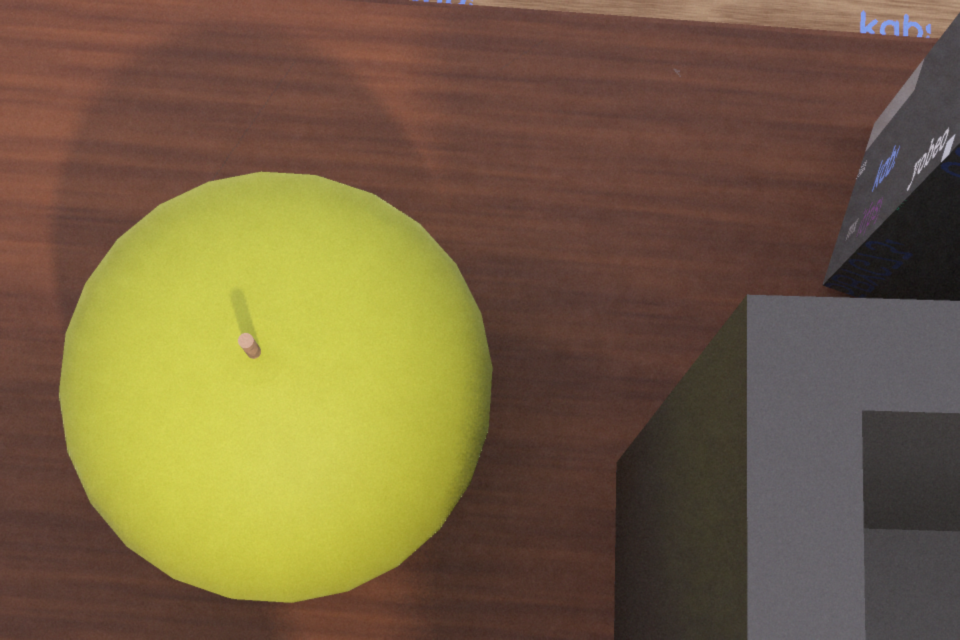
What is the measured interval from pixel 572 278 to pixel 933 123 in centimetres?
9.6

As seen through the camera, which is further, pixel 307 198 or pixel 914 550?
pixel 914 550

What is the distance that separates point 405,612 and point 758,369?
177 millimetres

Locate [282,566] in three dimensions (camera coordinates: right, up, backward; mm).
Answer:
(-35, -43, -290)

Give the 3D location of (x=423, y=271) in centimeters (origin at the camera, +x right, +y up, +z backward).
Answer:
(-1.0, 0.9, -29.6)

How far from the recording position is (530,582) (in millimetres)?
346

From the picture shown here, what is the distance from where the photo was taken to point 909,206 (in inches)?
11.50

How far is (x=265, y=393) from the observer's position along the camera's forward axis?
0.912 feet

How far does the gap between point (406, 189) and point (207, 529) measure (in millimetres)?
106

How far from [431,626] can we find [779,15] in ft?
2.58

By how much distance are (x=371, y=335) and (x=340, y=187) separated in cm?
3.6

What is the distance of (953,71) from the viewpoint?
11.25 inches

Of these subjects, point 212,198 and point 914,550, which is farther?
point 914,550

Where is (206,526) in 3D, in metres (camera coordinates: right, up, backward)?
(-0.047, -0.035, -0.284)

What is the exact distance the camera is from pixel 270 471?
0.28 m

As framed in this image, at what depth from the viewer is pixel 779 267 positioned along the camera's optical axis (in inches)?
14.16

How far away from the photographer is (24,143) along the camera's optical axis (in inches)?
14.34

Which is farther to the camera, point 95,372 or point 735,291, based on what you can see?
point 735,291

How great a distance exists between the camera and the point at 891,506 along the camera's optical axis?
0.29 metres

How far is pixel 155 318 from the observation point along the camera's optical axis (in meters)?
0.28

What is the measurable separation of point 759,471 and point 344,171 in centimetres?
19.9
